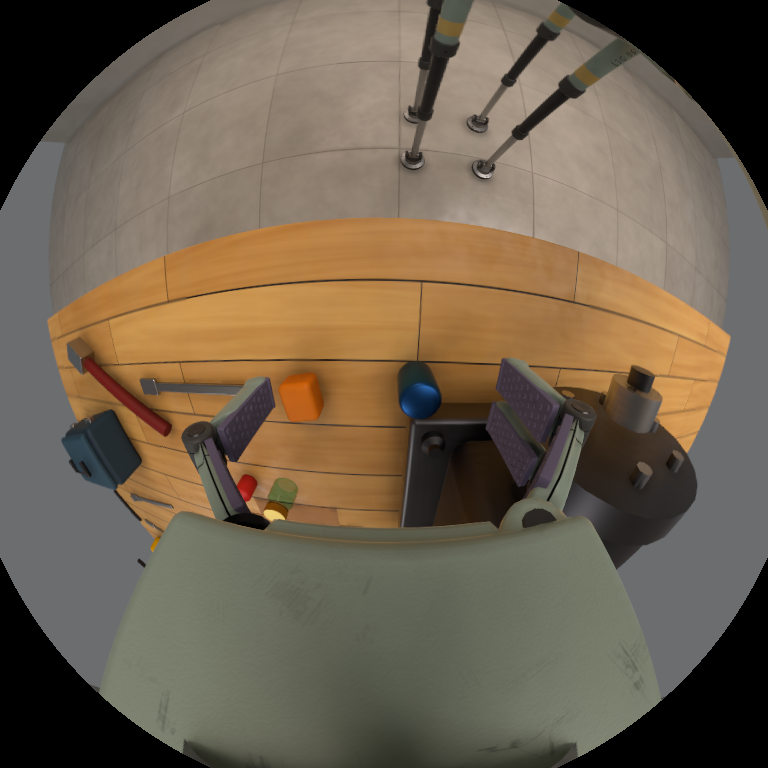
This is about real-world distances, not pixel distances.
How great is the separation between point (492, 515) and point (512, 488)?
0.137 ft

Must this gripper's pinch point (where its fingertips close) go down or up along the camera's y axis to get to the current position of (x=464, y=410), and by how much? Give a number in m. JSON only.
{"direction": "down", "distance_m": 0.029}

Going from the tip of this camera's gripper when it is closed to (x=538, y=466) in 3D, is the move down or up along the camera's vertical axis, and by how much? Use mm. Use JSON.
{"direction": "down", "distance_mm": 30}

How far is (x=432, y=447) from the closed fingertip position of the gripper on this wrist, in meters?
0.178

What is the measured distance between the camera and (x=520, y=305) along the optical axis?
28.2 centimetres

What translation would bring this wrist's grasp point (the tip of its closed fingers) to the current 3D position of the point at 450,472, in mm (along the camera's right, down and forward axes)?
(80, 101, 153)

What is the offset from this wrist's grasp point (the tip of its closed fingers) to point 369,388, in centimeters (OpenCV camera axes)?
(-1.9, 0.1, 20.4)

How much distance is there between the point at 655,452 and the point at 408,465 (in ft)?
0.978

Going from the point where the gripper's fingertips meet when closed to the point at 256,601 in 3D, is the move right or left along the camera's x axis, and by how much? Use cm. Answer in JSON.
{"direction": "left", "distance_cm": 1.7}

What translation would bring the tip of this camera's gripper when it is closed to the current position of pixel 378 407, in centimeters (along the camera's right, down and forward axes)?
(-0.7, 2.7, 21.7)

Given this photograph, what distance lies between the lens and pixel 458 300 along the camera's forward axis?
283 millimetres

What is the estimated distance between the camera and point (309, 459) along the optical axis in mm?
392

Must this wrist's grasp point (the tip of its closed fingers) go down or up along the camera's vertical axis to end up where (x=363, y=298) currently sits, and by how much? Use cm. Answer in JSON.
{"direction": "up", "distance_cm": 10.5}

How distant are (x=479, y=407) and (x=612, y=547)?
0.785ft

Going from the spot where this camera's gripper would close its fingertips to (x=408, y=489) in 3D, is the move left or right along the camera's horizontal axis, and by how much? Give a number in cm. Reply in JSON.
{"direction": "right", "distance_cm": 3.6}

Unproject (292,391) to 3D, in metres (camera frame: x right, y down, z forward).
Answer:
(-0.110, 0.009, 0.291)

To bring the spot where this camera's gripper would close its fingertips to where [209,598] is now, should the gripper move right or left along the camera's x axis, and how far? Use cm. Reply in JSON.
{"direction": "left", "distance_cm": 2.5}

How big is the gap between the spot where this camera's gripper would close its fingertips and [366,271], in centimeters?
19.6

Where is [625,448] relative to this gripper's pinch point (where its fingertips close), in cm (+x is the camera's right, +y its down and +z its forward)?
(21.0, 5.1, 1.4)

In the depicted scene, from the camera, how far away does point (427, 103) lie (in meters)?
0.347
